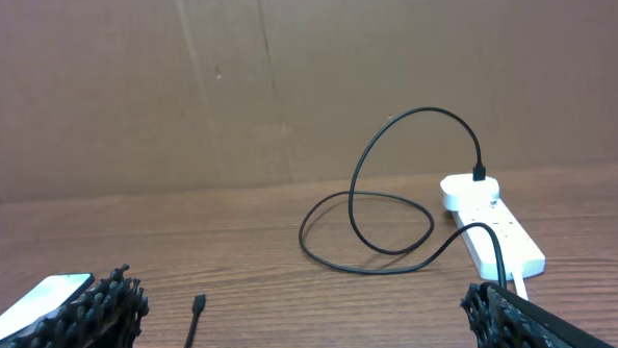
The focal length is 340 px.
Of the point at (315, 275) and the point at (101, 81), the more remote from the camera is the point at (101, 81).
The front-to-back separation from the point at (284, 237) back to the point at (300, 203) is 88 millimetres.
The scene depth at the point at (466, 255) is 390 millimetres.
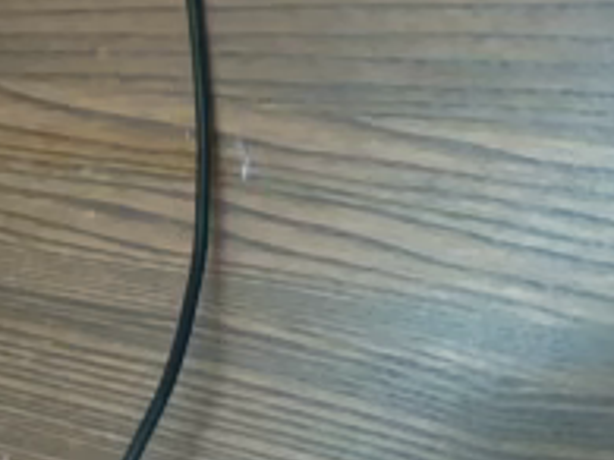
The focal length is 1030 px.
The scene depth at the point at (436, 382) is 315 millimetres.
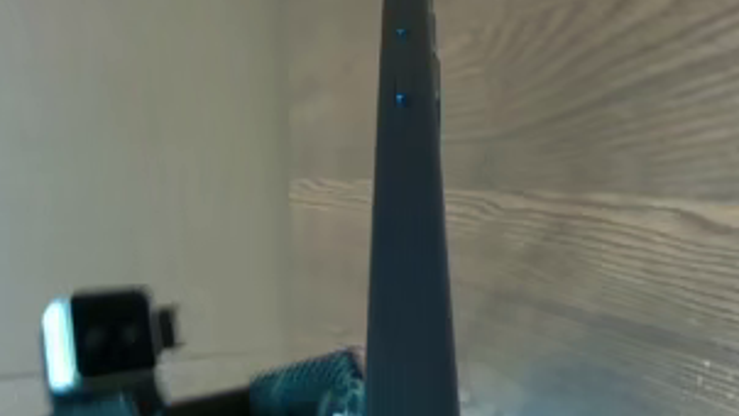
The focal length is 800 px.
The scene depth at the point at (488, 67) is 579 millimetres.
